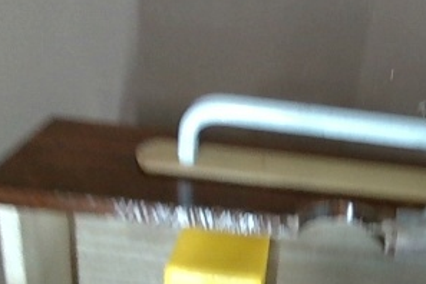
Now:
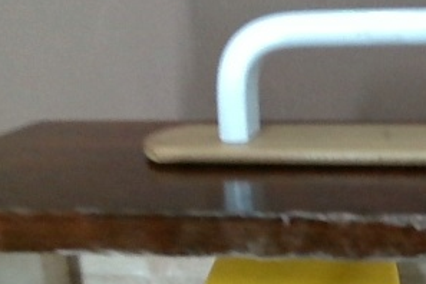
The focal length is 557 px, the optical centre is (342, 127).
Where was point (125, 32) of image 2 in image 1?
[87, 24]
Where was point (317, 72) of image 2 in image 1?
[228, 72]
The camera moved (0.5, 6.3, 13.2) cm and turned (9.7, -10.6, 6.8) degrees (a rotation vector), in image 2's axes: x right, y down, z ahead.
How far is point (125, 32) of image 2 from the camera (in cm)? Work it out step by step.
In image 1: (87, 24)
Lens distortion: small
With the camera's turn undone = (87, 24) rotated by (-9.7, 10.6, -6.8) degrees = (201, 146)
Parallax in y = 146 - 32 = 114 px
Pixels from centre = 146 - 127 = 19 px
Depth = (focal length · move down - pixels from centre · move ahead) / parallax = (557 · 6.3 - 19 · 13.2) / 114 = (3509.1 - 250.8) / 114 = 3258.3 / 114 = 28.6 cm
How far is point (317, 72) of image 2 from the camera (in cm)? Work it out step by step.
In image 1: (228, 72)
Lens distortion: small
With the camera's turn undone = (228, 72) rotated by (-9.7, 10.6, -6.8) degrees = (333, 174)
Parallax in y = 174 - 72 = 102 px
Pixels from centre = 174 - 127 = 47 px
Depth = (focal length · move down - pixels from centre · move ahead) / parallax = (557 · 6.3 - 47 · 13.2) / 102 = (3509.1 - 620.4) / 102 = 2888.7 / 102 = 28.3 cm
